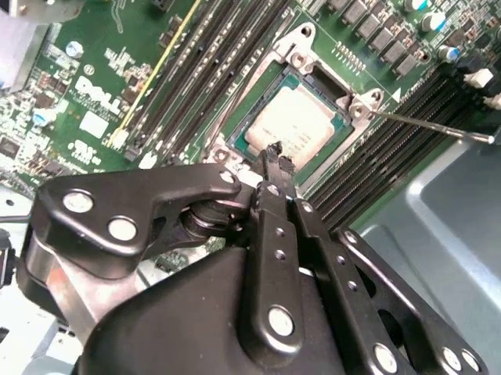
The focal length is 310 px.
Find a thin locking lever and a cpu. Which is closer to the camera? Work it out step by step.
Thin locking lever: pixel (434, 126), depth ~ 13.8 cm
Cpu: pixel (296, 123), depth ~ 18.0 cm
Compare the depths: 13.8 < 18.0
Answer: thin locking lever
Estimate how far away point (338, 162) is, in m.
0.202
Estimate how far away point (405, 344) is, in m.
0.093
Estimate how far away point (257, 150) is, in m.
0.189
